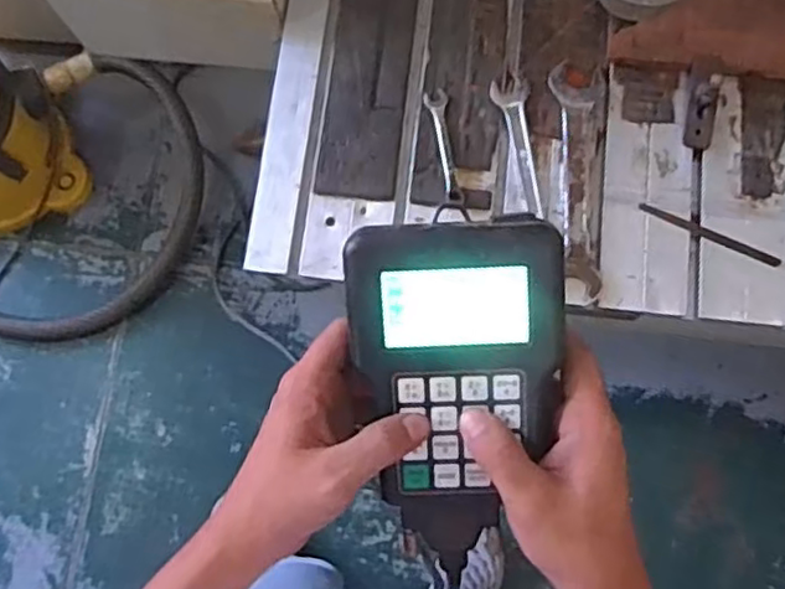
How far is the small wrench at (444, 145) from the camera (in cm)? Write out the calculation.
Edge pixels: (433, 90), (454, 210)
Actual span parallel to the image plane ≈ 12.5 cm
Apparent span = sqrt((454 - 433)^2 + (210 - 90)^2) = 122 px
Focal length ≈ 780 px
Depth = focal length * actual span / apparent span = 780 * 12.5 / 122 = 79.9 cm
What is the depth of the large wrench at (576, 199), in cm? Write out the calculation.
Edge pixels: (569, 66), (594, 304)
Actual span parallel to the image plane ≈ 24.3 cm
Apparent span = sqrt((594 - 569)^2 + (304 - 66)^2) = 239 px
Depth = focal length * actual span / apparent span = 780 * 24.3 / 239 = 79.3 cm
